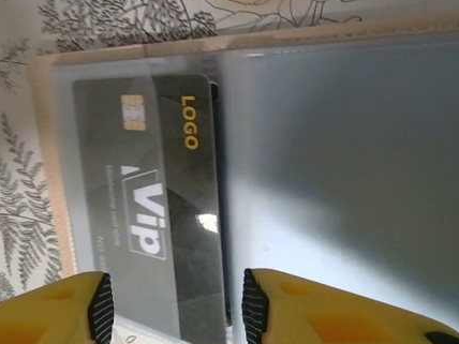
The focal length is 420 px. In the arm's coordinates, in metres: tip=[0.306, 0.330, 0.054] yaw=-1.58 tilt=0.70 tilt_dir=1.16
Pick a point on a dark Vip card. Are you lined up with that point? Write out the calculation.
Dark Vip card: at (146, 134)
Going straight down, the gripper lands at: (246, 237)
Gap right in the image ≈ -0.033 m
Gap up in the image ≈ 0.027 m
Image right, in the arm's axes = (cos(yaw), sin(yaw)) = (cos(-1.58), sin(-1.58)) = (-0.009, -1.000)
Image up, in the arm's axes = (-sin(yaw), cos(yaw)) = (1.000, -0.009)
Move = gap right · image right + gap up · image up = -0.033 · (-0.009, -1.000) + 0.027 · (1.000, -0.009) = (0.027, 0.033) m
New position = tip + move = (0.306, 0.330) + (0.027, 0.033) = (0.333, 0.363) m
Length of the move = √(0.027² + 0.033²) = 0.043 m
Lined up (within 0.02 m)? 0.043 ≥ 0.02, so no
